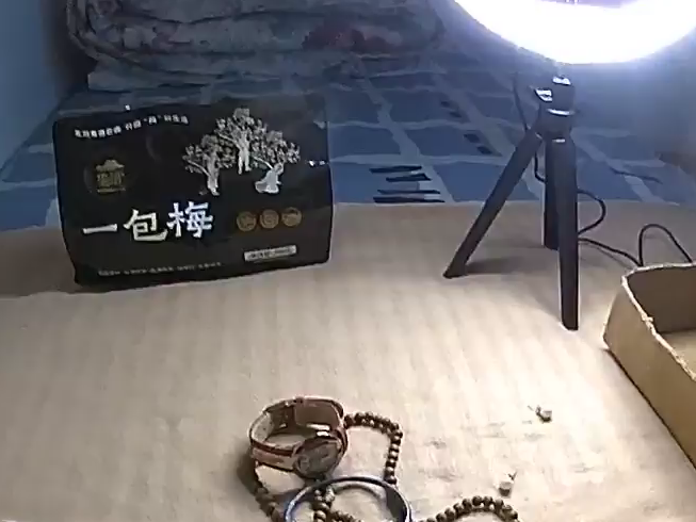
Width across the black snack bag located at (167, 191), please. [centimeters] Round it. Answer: Something like 15 cm.
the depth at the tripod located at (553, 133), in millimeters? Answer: 484 mm or so.
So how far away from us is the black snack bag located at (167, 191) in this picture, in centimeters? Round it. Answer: It's roughly 53 cm from the lens.
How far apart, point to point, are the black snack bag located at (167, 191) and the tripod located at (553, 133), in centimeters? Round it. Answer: That's roughly 32 cm.
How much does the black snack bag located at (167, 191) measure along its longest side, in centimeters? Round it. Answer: around 23 cm
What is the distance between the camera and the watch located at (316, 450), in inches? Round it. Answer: Approximately 15 in.
